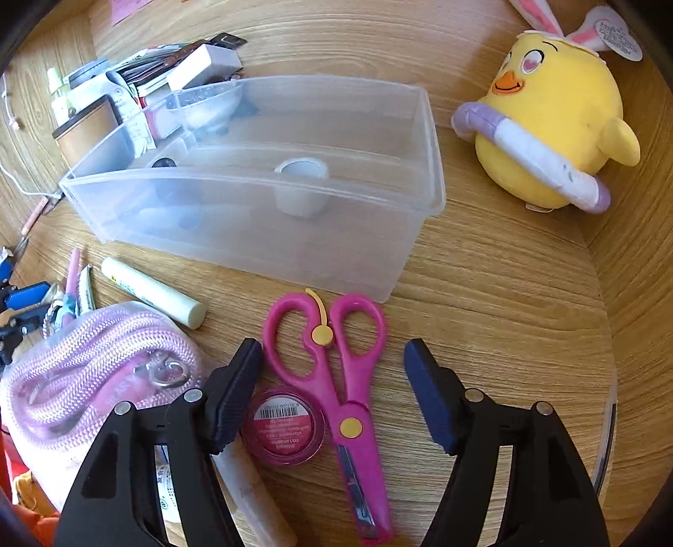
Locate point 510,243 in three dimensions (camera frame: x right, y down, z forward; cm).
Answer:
(13.6, -2.8, 16.2)

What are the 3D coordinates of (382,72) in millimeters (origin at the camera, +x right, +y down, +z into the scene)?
(60, -243, 229)

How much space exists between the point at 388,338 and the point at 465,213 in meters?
0.12

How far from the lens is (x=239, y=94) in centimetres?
18.6

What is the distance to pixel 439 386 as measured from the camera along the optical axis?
0.08m

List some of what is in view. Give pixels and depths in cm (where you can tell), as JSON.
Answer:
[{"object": "small white cup", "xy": [301, 185], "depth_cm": 8.0}, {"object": "round pink tin", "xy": [283, 427], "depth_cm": 9.4}, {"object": "yellow chick plush", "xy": [551, 126]}, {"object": "bin", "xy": [269, 185], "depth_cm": 8.4}]

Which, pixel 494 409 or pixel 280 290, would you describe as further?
pixel 280 290

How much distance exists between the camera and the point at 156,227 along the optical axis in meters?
0.13

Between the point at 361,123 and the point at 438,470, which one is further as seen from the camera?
the point at 361,123

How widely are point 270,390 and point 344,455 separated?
0.04 metres

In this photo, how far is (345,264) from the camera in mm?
115

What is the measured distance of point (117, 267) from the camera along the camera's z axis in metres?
0.14

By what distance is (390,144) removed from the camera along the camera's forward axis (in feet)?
0.67

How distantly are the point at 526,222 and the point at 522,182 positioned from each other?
0.147ft

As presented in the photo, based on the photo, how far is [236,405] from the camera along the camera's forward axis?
78 millimetres

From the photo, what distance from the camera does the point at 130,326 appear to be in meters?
0.10

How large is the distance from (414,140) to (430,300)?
123mm

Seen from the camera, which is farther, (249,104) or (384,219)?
(249,104)
